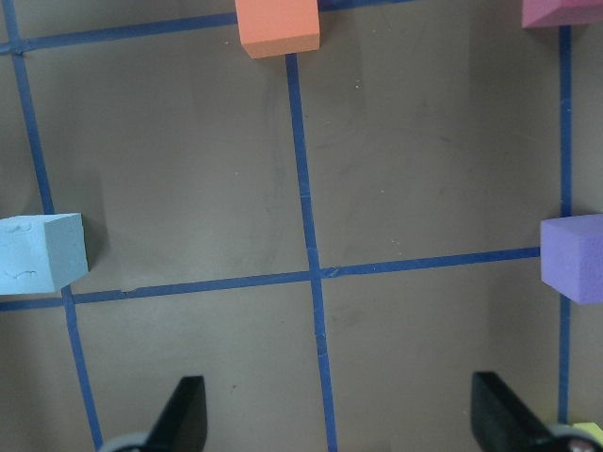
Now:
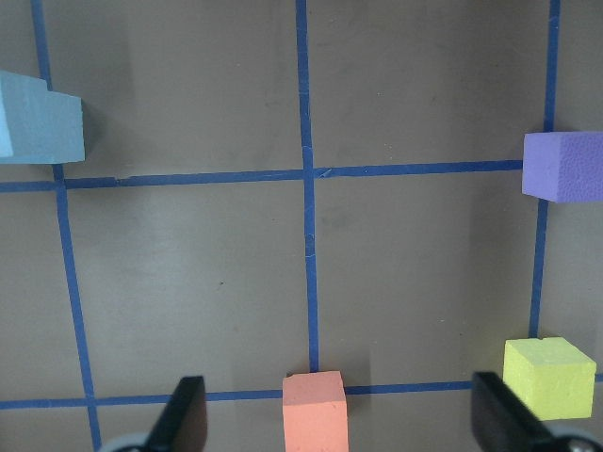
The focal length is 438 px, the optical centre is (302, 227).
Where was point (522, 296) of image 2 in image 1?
[548, 383]
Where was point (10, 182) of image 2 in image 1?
[20, 300]
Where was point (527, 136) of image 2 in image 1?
[543, 222]
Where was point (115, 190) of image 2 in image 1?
[122, 302]
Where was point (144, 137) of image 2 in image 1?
[147, 250]
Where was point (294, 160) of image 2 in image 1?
[299, 262]
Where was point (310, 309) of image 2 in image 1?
[326, 407]
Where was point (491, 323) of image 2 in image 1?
hidden
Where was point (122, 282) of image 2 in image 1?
[135, 389]
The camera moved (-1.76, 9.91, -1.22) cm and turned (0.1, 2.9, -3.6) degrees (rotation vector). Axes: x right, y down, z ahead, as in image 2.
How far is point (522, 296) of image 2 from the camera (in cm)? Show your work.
Same point in image 1: (548, 383)
Lens distortion: small
Without the rotation = (548, 383) rotated by (-0.1, -2.9, 3.6) degrees = (510, 394)
Parallax in y = 394 − 296 = 98 px
Pixels from centre = 394 − 227 = 167 px
Depth = (focal length × move down − pixels from centre × move ahead) ÷ parallax = (438 × 9.91 − 167 × (-1.22)) ÷ 98 = (4340.58 − (-203.74)) ÷ 98 = 4544.32 ÷ 98 = 46.4 cm
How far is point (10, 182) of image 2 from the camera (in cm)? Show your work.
Same point in image 1: (20, 300)
Lens distortion: small
Without the rotation = (20, 300) rotated by (-0.1, -2.9, 3.6) degrees = (-17, 284)
Parallax in y = 284 − 182 = 102 px
Pixels from centre = 284 − 227 = 57 px
Depth = (focal length × move down − pixels from centre × move ahead) ÷ parallax = (438 × 9.91 − 57 × (-1.22)) ÷ 102 = (4340.58 − (-69.54)) ÷ 102 = 4410.12 ÷ 102 = 43.2 cm
